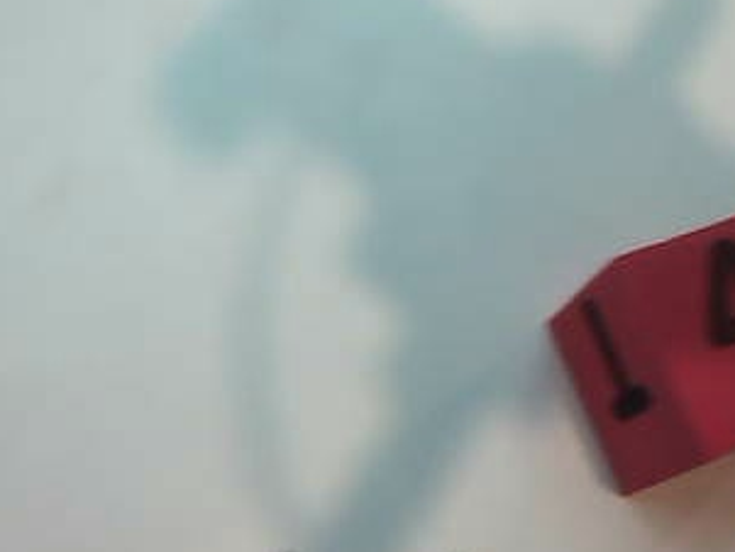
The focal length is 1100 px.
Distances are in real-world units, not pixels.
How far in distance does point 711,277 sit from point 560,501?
2.80 inches

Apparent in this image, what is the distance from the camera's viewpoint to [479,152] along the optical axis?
0.319m

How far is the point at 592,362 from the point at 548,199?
0.181 ft

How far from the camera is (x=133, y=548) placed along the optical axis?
26.8cm

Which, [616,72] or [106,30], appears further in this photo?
[616,72]

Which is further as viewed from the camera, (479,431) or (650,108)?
(650,108)

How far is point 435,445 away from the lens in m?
0.288

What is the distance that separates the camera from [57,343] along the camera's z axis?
0.919ft

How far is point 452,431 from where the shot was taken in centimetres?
29.0

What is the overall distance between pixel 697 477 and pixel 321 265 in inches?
4.55

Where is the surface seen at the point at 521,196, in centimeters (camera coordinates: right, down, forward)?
(4.4, -2.3, 31.6)

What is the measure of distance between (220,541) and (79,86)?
12.4 cm

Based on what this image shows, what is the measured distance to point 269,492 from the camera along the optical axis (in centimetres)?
27.7

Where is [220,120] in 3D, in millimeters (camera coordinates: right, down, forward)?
(-40, -43, 307)

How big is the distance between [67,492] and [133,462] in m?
0.015

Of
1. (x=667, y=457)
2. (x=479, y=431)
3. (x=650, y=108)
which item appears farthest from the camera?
(x=650, y=108)

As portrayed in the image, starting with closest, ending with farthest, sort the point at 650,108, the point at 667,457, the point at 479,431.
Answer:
the point at 667,457 → the point at 479,431 → the point at 650,108

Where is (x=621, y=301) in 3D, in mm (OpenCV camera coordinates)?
(61, 6, 262)

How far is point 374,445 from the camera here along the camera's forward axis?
0.285 meters

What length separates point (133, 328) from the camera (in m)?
0.284

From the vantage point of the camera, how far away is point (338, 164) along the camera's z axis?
0.309m

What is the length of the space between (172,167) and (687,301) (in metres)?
0.139

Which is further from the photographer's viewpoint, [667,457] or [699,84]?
[699,84]
